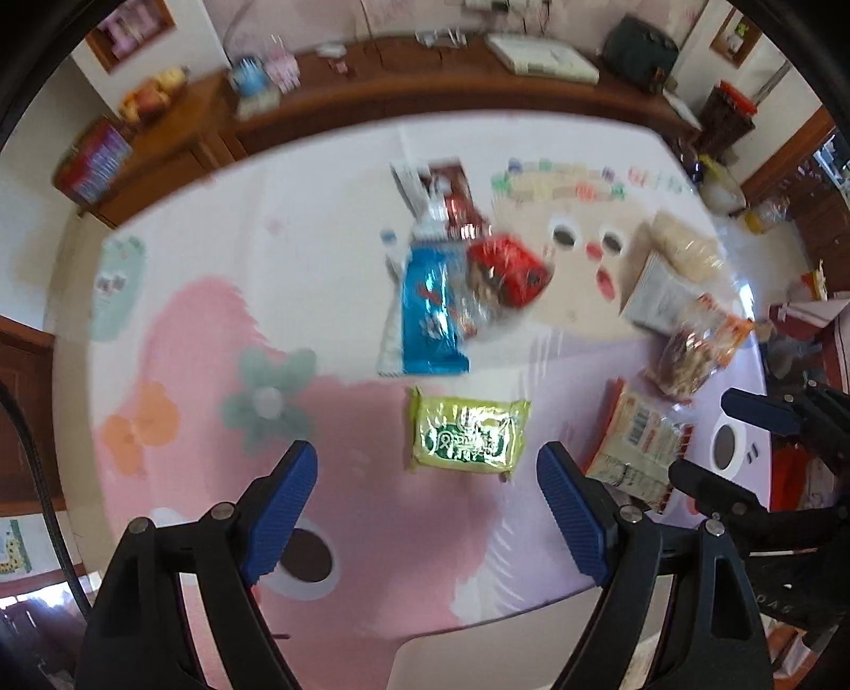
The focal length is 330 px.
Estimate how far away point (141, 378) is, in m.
0.191
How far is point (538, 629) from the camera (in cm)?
16.0
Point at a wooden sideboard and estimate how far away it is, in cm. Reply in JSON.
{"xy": [447, 85], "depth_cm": 64.3}
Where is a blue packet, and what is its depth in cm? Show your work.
Position in the image: (429, 334)
Edge pixels: (434, 248), (435, 374)
Size in the image = sqrt((435 - 434)**2 + (374 - 248)**2) = 126 px
True size ~ 7.4 cm
Depth = focal length * true size / size in the image = 330 * 7.4 / 126 = 19.4 cm
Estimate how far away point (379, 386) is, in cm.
19.3
